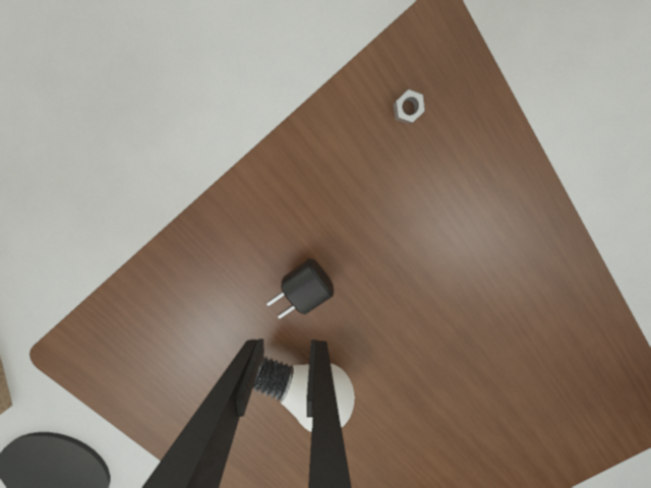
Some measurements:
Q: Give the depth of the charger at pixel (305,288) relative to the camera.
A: It's about 17.2 centimetres away.
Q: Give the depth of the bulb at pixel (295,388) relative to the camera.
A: It's about 18.4 centimetres away.
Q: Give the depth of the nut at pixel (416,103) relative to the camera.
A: It's about 16.5 centimetres away.
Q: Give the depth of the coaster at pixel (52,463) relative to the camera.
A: It's about 24.1 centimetres away.
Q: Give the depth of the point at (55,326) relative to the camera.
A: It's about 20.8 centimetres away.
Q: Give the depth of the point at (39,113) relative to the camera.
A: It's about 16.8 centimetres away.
